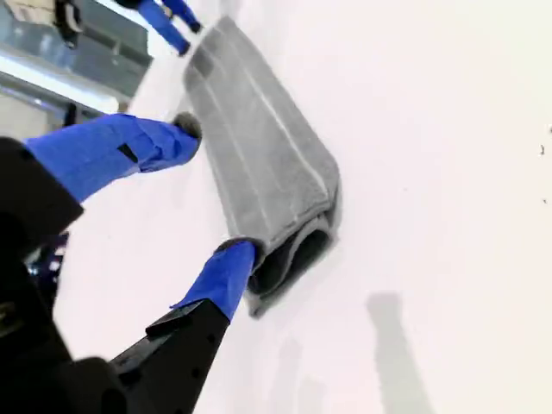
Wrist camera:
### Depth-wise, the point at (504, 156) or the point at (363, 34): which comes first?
the point at (504, 156)

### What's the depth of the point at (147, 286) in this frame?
47.3 centimetres

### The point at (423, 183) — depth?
20.8 centimetres

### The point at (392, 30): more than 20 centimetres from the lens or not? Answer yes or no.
yes

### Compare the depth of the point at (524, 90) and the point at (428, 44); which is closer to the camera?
the point at (524, 90)

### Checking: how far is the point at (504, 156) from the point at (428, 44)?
9.5 centimetres

